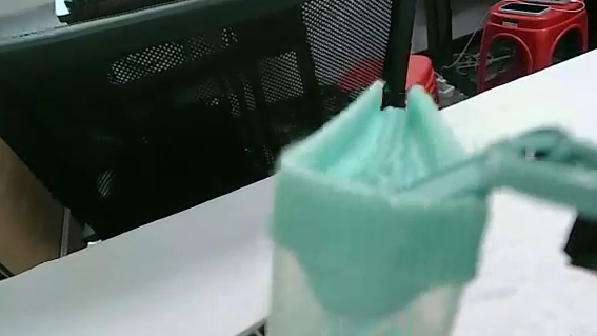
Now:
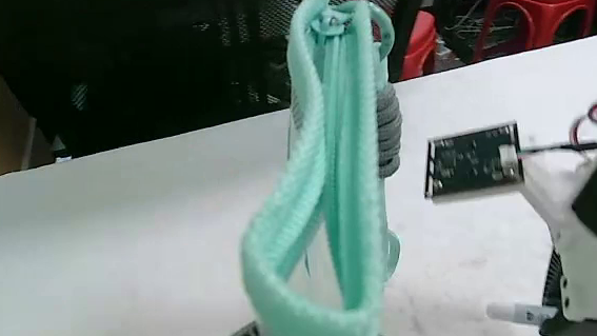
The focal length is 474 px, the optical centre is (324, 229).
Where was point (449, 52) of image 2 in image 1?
[452, 88]
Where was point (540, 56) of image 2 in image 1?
[539, 80]
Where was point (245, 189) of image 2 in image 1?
[268, 249]
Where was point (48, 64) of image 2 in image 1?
[73, 158]
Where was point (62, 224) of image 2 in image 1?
[97, 307]
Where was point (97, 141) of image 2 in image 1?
[124, 222]
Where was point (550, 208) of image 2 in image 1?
moved
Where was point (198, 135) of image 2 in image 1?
[217, 203]
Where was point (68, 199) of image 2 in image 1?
[101, 282]
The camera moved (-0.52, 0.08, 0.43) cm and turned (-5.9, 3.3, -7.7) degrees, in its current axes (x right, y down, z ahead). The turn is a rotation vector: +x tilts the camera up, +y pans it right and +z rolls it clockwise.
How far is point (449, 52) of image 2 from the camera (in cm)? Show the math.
Same point in image 1: (452, 88)
Lens distortion: small
With the camera's turn undone = (452, 88) rotated by (5.9, -3.3, 7.7) degrees = (448, 53)
Parallax in x = 448 - 449 = -1 px, too small to triangulate
Depth ≈ 210.7 cm
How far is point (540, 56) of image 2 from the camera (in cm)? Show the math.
Same point in image 1: (539, 80)
Lens distortion: small
With the camera's turn undone = (539, 80) rotated by (5.9, -3.3, 7.7) degrees = (535, 58)
Parallax in x = 535 - 540 = -5 px, too small to triangulate
Depth ≈ 59.4 cm
